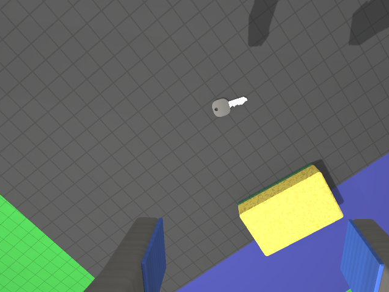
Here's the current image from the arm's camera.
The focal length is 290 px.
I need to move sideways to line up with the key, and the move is 0.011 m to the left.
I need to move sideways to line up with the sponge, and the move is 0.065 m to the right.
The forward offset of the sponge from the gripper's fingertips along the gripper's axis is 0.216 m.
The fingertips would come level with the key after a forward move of 0.243 m.
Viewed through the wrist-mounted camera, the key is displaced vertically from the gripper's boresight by 0.003 m up.
